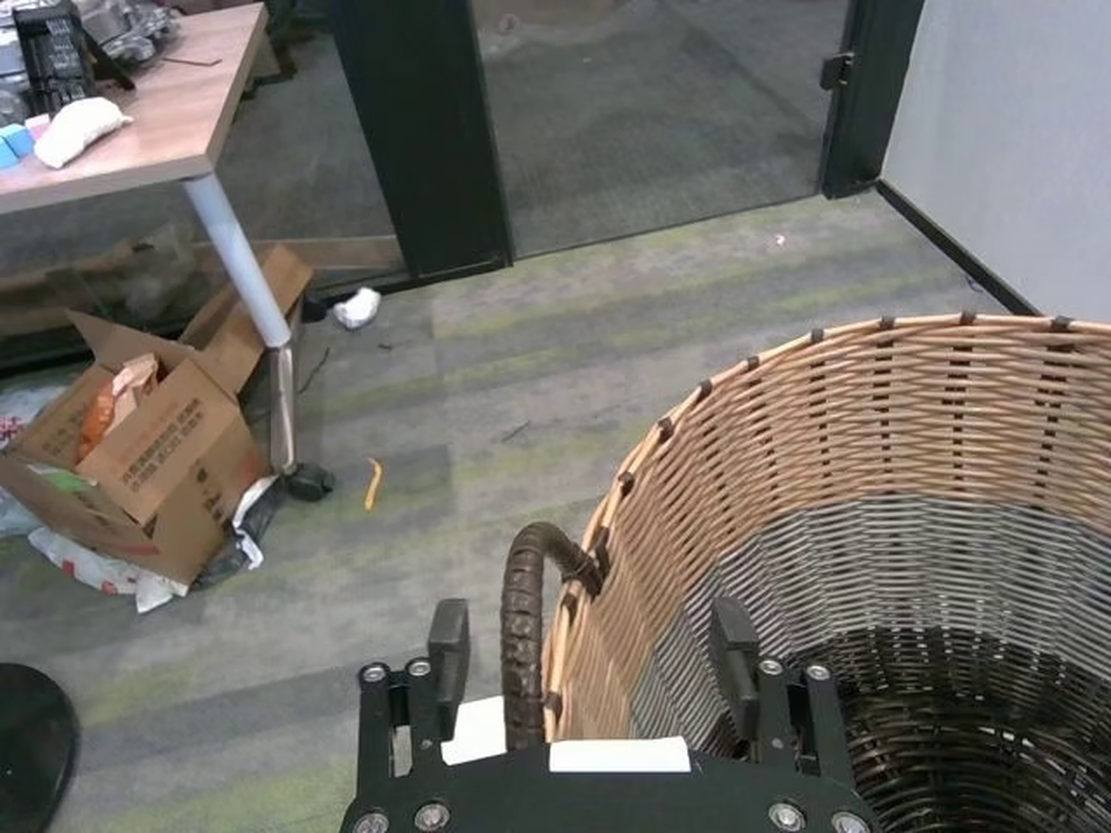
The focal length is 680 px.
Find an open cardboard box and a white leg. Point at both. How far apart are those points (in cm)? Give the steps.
Open cardboard box: at (148, 436), depth ~ 112.3 cm
White leg: at (245, 295), depth ~ 136.5 cm
Difference across the image ~ 28.4 cm
Depth difference = 136.5 - 112.3 = 24.2 cm
Total distance = sqrt(difference across the image**2 + depth difference**2) = sqrt(28.4**2 + 24.2**2) = 37.3 cm
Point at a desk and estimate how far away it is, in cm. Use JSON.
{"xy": [183, 108], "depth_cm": 94.5}
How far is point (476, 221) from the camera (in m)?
1.743
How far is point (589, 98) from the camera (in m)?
1.607
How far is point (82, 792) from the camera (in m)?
1.053
